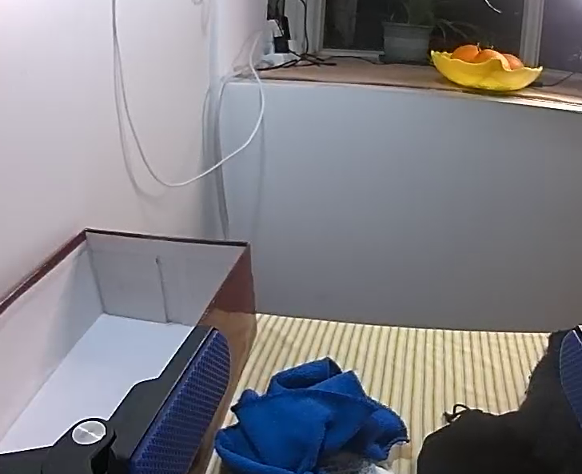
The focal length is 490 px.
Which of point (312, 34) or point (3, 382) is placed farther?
point (312, 34)

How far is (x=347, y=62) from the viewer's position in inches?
45.24

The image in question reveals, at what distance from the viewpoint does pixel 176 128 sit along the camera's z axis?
2.300ft

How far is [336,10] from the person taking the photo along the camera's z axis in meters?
1.425

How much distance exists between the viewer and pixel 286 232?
0.885 m

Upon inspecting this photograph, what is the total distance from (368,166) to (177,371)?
28.89 inches

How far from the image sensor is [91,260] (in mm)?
503

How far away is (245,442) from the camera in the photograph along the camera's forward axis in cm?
31.8

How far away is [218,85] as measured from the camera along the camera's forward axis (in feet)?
2.645

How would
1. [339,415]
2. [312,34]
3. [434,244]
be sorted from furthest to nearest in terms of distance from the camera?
[312,34]
[434,244]
[339,415]

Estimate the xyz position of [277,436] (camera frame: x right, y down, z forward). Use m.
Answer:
(-0.014, 0.131, 0.309)

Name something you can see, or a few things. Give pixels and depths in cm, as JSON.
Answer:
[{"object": "open red-brown box", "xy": [85, 355], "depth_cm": 46.4}, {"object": "crumpled blue cloth", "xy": [309, 423], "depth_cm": 31.1}]

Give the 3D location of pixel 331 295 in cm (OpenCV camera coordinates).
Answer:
(7.4, 11.0, 91.7)

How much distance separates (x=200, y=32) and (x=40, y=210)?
0.425 m

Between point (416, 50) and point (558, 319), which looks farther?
point (416, 50)

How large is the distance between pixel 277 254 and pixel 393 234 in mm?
215

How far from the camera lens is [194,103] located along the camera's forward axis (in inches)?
29.54

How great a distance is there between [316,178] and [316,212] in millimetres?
62
